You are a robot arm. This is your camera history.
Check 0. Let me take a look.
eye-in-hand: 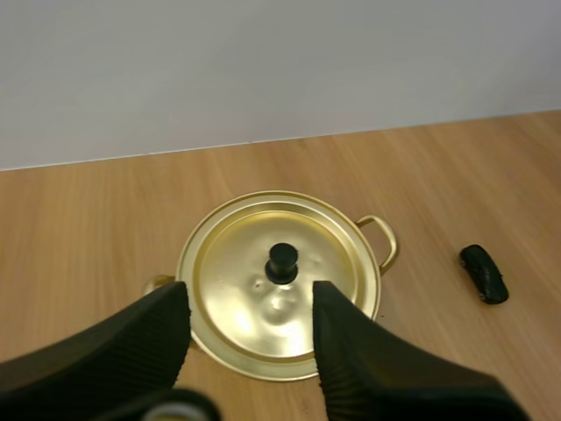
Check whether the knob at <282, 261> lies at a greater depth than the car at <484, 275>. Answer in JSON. {"value": false}
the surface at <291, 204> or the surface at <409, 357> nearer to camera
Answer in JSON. {"value": "surface at <409, 357>"}
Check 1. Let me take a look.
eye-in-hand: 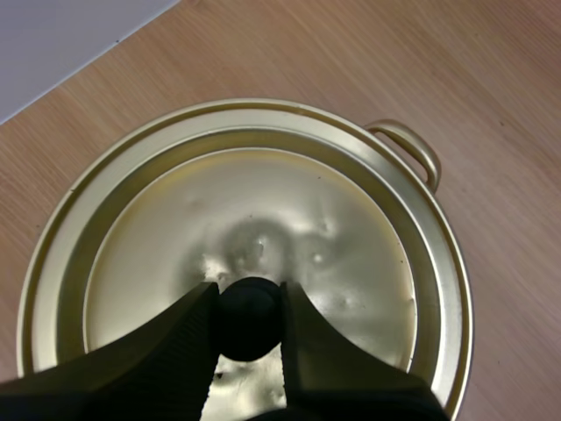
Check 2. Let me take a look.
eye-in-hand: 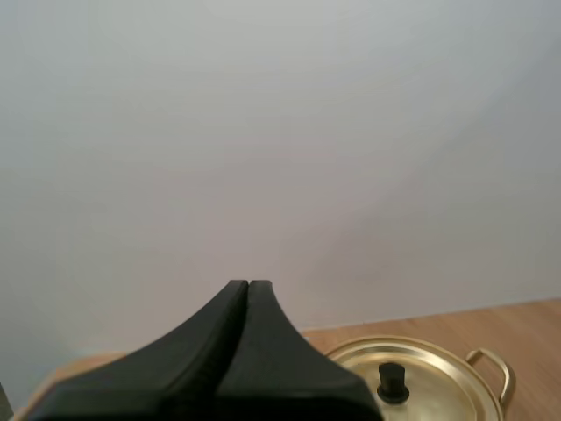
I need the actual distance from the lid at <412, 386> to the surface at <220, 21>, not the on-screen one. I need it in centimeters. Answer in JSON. {"value_cm": 45.9}
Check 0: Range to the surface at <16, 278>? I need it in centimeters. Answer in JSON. {"value_cm": 33.1}
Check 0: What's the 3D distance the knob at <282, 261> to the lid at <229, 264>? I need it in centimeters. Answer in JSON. {"value_cm": 5.2}
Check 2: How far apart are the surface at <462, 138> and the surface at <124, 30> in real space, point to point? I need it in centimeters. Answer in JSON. {"value_cm": 47.2}
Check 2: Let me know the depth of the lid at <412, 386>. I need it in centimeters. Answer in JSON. {"value_cm": 30.9}
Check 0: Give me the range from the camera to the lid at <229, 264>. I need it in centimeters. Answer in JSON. {"value_cm": 28.9}
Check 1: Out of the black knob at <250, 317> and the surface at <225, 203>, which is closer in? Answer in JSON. {"value": "black knob at <250, 317>"}
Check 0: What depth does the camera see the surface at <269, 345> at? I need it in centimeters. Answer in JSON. {"value_cm": 25.5}
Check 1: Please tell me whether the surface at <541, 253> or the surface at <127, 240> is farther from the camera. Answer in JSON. {"value": "surface at <541, 253>"}
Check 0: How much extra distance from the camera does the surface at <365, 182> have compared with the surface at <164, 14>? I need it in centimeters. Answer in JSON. {"value_cm": 14.3}
